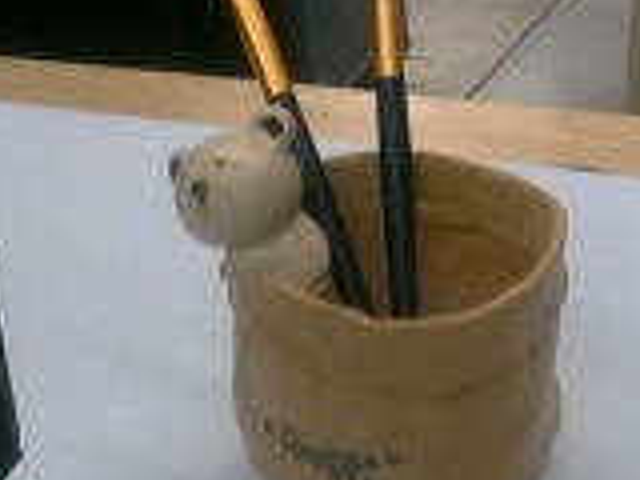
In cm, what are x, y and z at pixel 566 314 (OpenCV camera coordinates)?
(8.2, 2.5, 28.5)

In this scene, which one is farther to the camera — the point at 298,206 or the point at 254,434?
the point at 254,434

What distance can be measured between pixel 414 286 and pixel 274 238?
0.151 ft

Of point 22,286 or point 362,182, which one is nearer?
point 362,182

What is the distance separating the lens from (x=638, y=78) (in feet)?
5.001

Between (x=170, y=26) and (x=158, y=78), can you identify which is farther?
(x=170, y=26)

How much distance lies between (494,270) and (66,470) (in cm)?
13.7

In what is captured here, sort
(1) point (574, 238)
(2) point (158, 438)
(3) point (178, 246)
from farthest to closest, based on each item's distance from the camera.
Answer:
(3) point (178, 246) > (1) point (574, 238) > (2) point (158, 438)

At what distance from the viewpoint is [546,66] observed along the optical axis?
220.5 cm

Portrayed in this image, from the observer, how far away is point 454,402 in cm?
17.9

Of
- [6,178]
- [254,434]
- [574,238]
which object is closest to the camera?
[254,434]

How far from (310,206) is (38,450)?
0.124m

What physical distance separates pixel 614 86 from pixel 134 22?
1132 mm

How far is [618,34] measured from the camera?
2.315m

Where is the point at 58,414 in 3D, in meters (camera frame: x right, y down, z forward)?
(-0.082, 0.055, 0.276)

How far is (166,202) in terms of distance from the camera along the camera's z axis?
15.20 inches

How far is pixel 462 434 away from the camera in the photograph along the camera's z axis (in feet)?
0.603

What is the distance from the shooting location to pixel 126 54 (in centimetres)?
156.7

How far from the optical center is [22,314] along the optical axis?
1.071 feet

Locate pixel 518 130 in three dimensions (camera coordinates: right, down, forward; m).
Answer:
(0.102, -0.056, 0.447)

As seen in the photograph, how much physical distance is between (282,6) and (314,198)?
1.435 meters

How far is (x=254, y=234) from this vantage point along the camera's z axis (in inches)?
7.26

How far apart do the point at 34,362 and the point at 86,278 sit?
50mm
